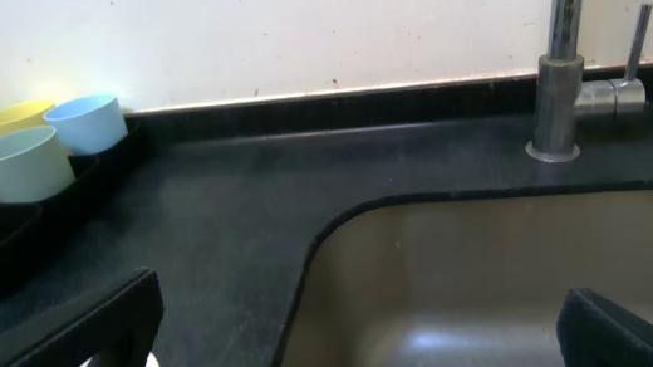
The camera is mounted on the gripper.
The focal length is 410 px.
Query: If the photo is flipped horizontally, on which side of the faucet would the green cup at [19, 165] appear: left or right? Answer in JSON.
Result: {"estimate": "right"}
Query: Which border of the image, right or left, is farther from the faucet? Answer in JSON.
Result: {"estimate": "left"}
